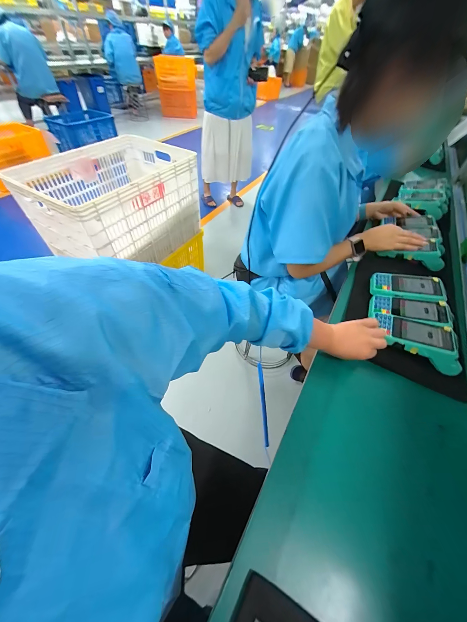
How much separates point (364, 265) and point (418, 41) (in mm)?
471

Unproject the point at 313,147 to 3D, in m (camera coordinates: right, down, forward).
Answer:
(0.181, -0.370, 0.515)

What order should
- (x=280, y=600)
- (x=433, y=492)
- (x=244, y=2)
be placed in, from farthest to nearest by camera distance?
(x=244, y=2) > (x=433, y=492) > (x=280, y=600)

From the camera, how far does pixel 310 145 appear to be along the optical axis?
520 mm

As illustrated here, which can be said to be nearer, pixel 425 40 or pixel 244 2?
pixel 425 40

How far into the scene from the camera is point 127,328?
0.19m

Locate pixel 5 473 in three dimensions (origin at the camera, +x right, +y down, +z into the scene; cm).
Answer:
(-11.6, 8.2, 11.6)

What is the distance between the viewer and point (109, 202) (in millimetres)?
810

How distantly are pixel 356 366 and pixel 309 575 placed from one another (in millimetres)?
339

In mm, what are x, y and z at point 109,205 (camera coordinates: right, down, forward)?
(-447, -380, 823)

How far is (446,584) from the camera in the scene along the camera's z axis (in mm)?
292

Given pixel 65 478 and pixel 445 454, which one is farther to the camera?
pixel 445 454

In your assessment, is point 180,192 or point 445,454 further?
point 180,192

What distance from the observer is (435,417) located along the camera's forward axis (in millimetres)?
406

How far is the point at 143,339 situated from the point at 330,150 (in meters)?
0.56

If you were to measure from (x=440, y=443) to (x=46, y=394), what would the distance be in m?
0.55

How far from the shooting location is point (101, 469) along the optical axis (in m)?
0.16

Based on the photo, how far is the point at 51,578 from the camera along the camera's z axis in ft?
0.44

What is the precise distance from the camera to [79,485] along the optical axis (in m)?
0.15

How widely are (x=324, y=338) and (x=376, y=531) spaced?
29.5 cm

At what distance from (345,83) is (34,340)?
0.69 meters

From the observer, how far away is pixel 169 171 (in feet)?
3.37

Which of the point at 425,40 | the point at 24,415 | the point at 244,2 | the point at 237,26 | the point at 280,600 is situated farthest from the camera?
the point at 237,26
